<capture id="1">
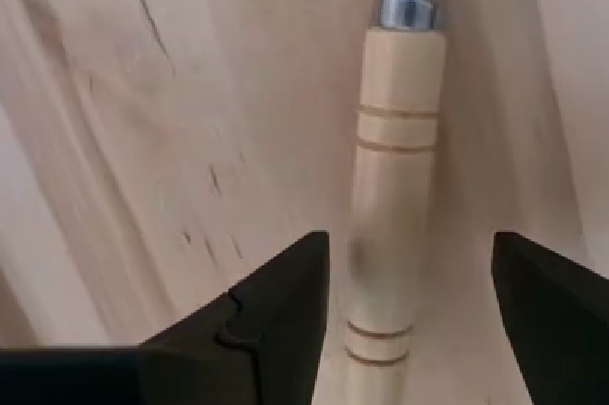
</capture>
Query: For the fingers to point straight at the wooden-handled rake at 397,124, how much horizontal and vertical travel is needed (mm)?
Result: left: 5 / up: 30
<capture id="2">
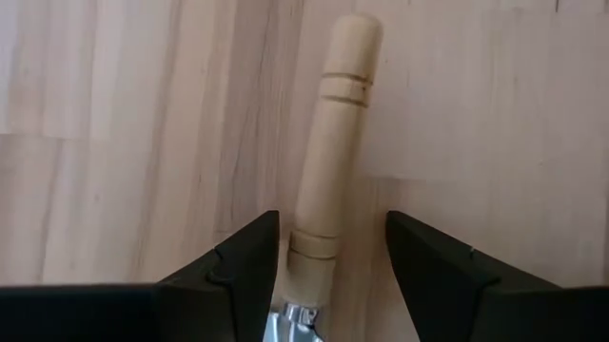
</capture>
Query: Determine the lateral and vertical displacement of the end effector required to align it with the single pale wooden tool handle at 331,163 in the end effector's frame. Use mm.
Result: left: 2 / up: 26
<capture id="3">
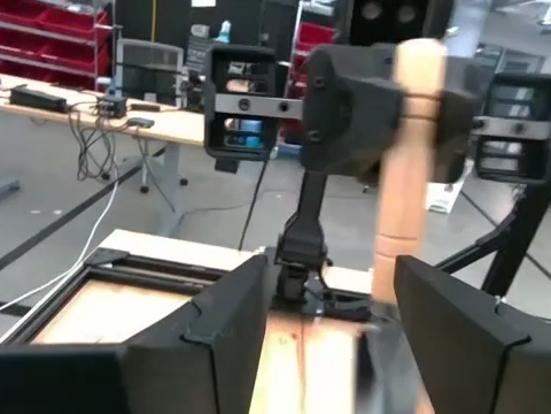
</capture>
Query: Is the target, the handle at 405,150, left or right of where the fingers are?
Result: right
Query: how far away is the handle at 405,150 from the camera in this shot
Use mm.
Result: 130
